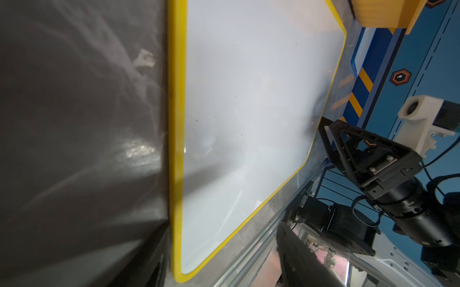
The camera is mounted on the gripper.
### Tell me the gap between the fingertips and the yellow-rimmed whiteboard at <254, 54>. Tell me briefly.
Roughly 0.099 meters.

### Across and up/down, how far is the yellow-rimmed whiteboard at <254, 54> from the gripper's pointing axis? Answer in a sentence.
Move the gripper 0.017 meters to the right and 0.088 meters up.

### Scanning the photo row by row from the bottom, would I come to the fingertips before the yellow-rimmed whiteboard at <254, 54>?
Yes.

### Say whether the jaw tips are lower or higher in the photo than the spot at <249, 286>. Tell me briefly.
The jaw tips are higher in the photo.

